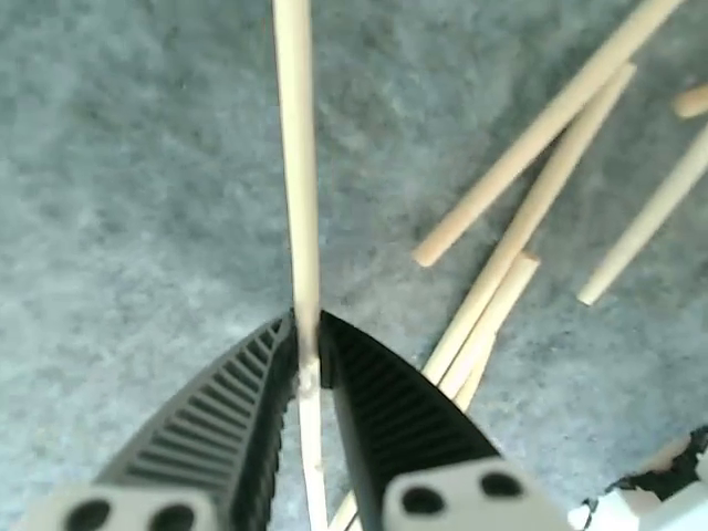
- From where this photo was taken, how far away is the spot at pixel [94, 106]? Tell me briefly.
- 0.097 m or so.
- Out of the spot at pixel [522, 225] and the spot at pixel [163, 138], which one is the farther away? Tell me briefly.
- The spot at pixel [522, 225] is further away.
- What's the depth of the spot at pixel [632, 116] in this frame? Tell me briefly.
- Depth: 0.121 m.
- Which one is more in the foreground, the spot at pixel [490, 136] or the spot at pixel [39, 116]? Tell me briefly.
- Closer: the spot at pixel [39, 116]
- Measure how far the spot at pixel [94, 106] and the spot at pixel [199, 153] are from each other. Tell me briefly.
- My estimate is 0.021 m.
